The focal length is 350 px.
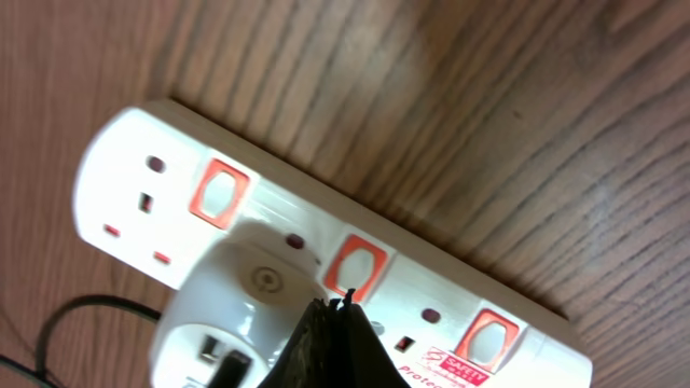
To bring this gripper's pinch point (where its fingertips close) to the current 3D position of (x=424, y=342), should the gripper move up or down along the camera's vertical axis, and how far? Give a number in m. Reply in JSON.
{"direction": "down", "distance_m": 0.019}

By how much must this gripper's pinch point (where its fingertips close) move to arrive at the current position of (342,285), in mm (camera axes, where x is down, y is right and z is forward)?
(-2, 0, 28)

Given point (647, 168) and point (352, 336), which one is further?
point (647, 168)

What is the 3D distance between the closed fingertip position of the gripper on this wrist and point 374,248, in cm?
3.2

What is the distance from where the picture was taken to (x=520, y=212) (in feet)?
0.411

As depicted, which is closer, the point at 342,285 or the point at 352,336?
the point at 352,336

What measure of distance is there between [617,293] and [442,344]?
2.79 inches

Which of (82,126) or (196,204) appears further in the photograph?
(82,126)

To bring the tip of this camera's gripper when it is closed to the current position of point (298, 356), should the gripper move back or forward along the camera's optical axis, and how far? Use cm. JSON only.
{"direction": "back", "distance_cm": 3.0}

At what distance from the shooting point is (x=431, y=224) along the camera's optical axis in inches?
5.28

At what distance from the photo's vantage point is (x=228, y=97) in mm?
128

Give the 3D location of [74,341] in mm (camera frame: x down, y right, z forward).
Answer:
(95, -170, 221)

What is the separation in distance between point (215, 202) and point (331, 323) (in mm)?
64

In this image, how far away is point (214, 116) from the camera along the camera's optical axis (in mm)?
132

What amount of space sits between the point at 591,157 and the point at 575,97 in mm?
21

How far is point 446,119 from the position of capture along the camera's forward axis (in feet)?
0.381

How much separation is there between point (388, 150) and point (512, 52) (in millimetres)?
48

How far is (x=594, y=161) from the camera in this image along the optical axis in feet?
0.371

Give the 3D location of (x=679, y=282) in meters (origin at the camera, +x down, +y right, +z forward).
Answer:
(0.033, 0.122, 0.125)

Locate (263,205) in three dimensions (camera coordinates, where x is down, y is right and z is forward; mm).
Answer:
(4, -27, 119)

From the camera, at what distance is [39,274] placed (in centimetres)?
19.8

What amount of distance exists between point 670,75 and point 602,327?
0.097 metres

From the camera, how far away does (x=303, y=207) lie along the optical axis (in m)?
0.118

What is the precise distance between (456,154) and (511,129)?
0.062 ft

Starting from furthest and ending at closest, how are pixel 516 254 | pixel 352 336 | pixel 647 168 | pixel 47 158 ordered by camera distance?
pixel 47 158 > pixel 516 254 > pixel 647 168 > pixel 352 336

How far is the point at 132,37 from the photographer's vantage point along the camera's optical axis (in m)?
0.125

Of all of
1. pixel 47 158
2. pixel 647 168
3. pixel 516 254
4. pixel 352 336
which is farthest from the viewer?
pixel 47 158
